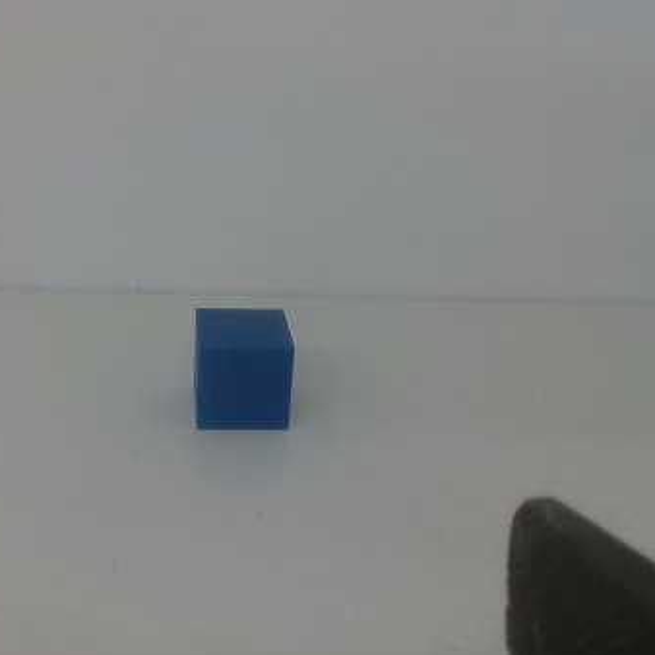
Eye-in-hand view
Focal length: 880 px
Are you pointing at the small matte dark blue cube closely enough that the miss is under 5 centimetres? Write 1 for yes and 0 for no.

0

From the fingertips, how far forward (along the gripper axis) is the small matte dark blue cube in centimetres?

33.4 centimetres

